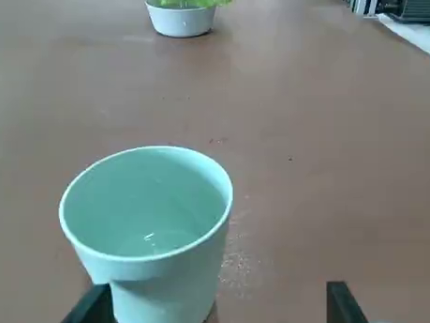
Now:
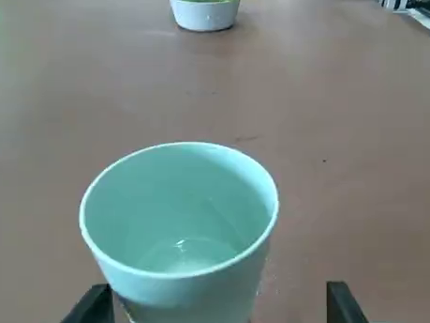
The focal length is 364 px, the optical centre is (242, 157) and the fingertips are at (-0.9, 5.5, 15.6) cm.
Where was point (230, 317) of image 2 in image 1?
[194, 298]
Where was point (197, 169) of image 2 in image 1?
[164, 169]
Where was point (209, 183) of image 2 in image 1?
[175, 181]
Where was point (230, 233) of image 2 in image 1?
[195, 225]
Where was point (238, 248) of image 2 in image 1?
[198, 235]
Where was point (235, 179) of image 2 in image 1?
[198, 177]
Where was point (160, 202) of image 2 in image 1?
[133, 199]
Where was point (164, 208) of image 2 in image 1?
[136, 205]
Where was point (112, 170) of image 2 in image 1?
[89, 173]
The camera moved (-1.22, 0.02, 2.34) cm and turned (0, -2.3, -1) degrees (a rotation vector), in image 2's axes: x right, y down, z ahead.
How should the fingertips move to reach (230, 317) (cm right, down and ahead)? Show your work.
In image 1: (194, 298)
Lens distortion: small
With the camera's turn undone = (194, 298) rotated by (0, 2.3, 1) degrees = (206, 297)
Disparity in x = 206 - 230 = -24 px
Pixels from centre = 206 - 242 = -36 px
Depth = (focal length * move right - pixels from centre * move ahead) / disparity = (364 * (-1.22) - (-36) * 2.34) / (-24) = (-444.08 - (-84.24)) / (-24) = -359.84 / (-24) = 15.0 cm
Right of the camera = (x - centre x) * depth / focal length = (230 - 242) * 15.0 / 364 = -0.5 cm
Down from the camera = (y - centre y) * depth / focal length = (317 - 157) * 15.0 / 364 = 6.6 cm
Offset = (right, down, depth) - fingertips = (-0.5, 6.6, 15.0) - (-0.9, 5.5, 15.6) = (0.4, 1.1, -0.6) cm
Is that point where the fingertips would close? maybe
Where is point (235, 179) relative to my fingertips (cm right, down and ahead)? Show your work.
In image 1: (198, 177)
Lens distortion: small
With the camera's turn undone = (198, 177) rotated by (0, 2.3, 1) degrees = (212, 176)
Disparity in x = 212 - 235 = -23 px
Pixels from centre = 212 - 242 = -30 px
Depth = (focal length * move right - pixels from centre * move ahead) / disparity = (364 * (-1.22) - (-30) * 2.34) / (-23) = (-444.08 - (-70.2)) / (-23) = -373.88 / (-23) = 16.3 cm
Right of the camera = (x - centre x) * depth / focal length = (235 - 242) * 16.3 / 364 = -0.3 cm
Down from the camera = (y - centre y) * depth / focal length = (179 - 157) * 16.3 / 364 = 1.0 cm
Offset = (right, down, depth) - fingertips = (-0.3, 1.0, 16.3) - (-0.9, 5.5, 15.6) = (0.6, -4.5, 0.7) cm
Is that point where the fingertips would close? no
